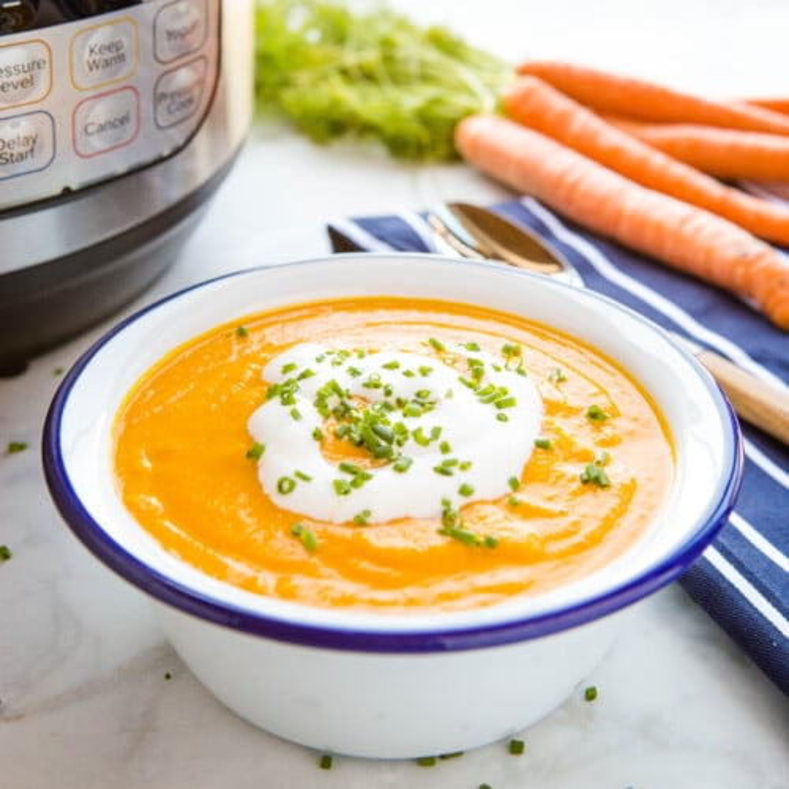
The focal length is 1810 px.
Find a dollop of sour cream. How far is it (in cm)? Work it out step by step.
Position in the image: (396, 425)
Endpoints: (258, 441), (542, 415)
Apparent span = √((542 - 258)² + (441 - 415)²) = 285 px
Real span ≈ 6.7 cm
Depth = focal length × real span / apparent span = 1810 × 6.7 / 285 = 42.6 cm
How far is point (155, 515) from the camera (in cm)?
40.5
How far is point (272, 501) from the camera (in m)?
0.408
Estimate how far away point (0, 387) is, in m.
0.540
